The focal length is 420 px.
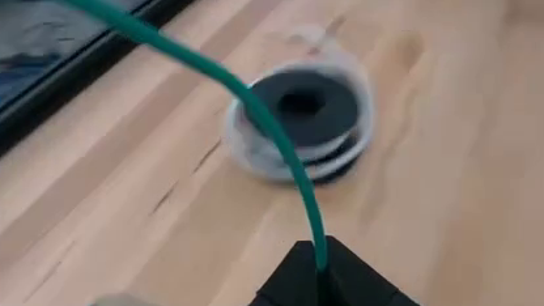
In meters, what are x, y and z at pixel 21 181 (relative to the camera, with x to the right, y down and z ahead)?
(-0.156, 0.018, 0.264)

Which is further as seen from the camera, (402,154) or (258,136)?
(402,154)

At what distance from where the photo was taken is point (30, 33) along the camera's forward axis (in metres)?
2.04

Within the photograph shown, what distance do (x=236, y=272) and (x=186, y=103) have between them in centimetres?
14.3

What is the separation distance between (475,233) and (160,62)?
0.26 metres

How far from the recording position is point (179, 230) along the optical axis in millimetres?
225

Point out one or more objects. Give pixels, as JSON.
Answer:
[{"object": "teal cord", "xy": [315, 238]}]

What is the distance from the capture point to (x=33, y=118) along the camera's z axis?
0.30 metres

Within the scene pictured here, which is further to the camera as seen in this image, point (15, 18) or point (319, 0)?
point (15, 18)

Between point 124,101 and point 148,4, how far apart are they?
4.38 inches

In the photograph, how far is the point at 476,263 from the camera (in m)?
0.20

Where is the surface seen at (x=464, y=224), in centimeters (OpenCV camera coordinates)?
(9.8, 3.6, 21.1)

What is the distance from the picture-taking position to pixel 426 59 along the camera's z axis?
315mm

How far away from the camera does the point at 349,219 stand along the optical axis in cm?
22.0

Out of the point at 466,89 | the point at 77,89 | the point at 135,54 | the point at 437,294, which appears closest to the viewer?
the point at 437,294

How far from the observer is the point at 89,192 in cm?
25.1

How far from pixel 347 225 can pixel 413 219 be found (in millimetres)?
35

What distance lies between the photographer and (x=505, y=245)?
20.0cm
